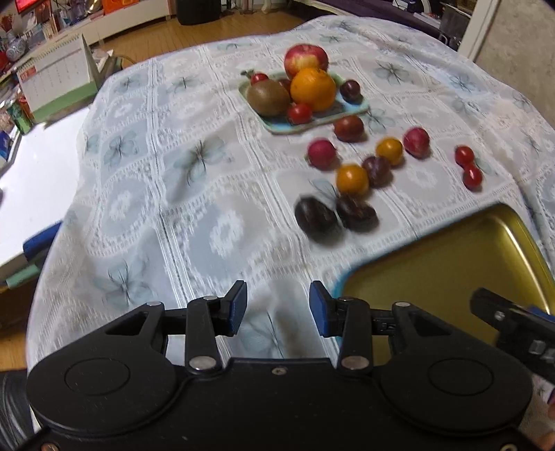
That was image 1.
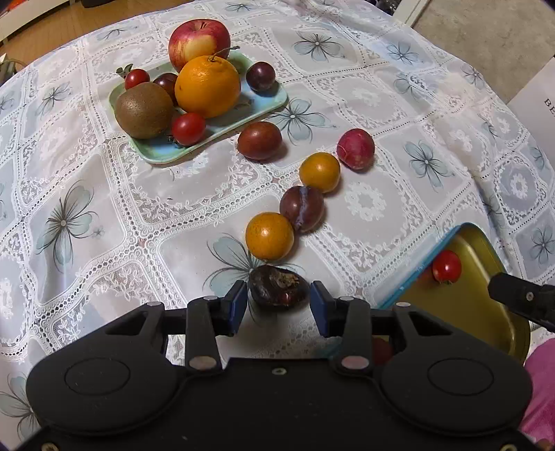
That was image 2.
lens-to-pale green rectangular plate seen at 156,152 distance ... 22.4 cm.
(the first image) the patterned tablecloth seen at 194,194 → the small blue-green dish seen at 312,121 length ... 19.4 cm.
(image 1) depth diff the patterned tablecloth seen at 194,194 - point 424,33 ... -31.0 cm.
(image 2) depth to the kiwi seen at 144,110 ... 19.6 cm.
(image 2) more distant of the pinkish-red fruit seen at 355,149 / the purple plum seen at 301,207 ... The pinkish-red fruit.
